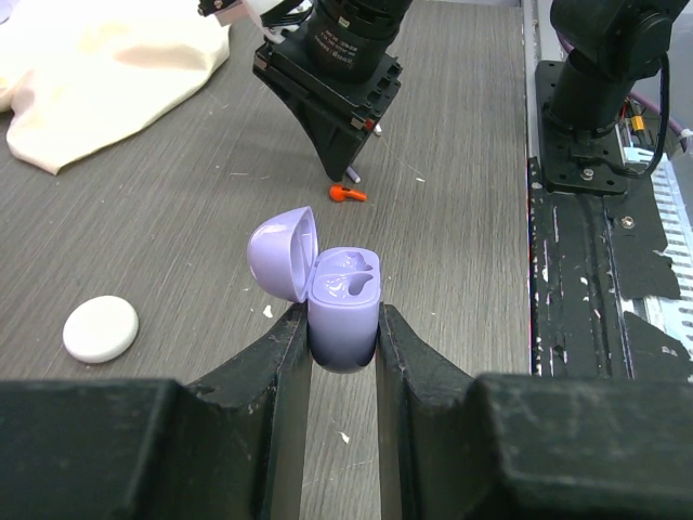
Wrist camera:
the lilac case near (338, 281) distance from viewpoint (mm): 120
